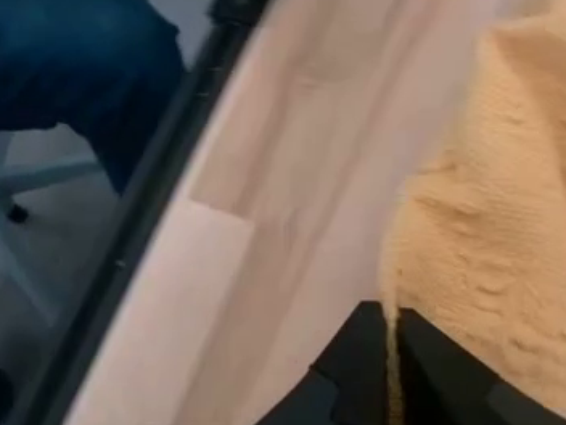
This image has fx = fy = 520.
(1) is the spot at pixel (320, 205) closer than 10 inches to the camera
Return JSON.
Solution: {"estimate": true}
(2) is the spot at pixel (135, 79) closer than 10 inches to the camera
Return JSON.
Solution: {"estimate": false}
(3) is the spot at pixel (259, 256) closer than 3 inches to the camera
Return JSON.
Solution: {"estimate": false}
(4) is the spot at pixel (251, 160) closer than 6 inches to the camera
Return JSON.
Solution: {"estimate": false}
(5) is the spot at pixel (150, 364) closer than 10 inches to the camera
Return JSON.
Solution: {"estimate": true}
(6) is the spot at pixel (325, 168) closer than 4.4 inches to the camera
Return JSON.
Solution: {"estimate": false}
